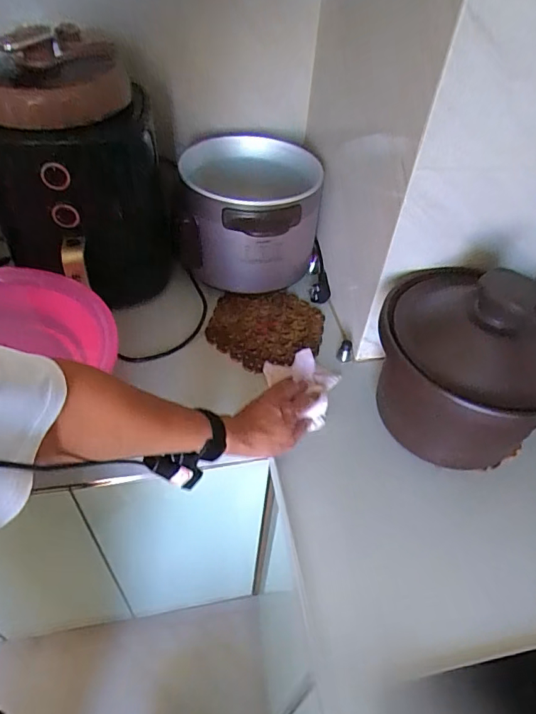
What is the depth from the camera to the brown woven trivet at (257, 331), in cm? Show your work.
Edge pixels: (204, 331), (323, 331)
Real span parallel to the image plane ≈ 21.0 cm
Apparent span = 323 − 204 = 119 px
Focal length ≈ 470 px
Depth = focal length × real span / apparent span = 470 × 21.0 / 119 = 82.9 cm
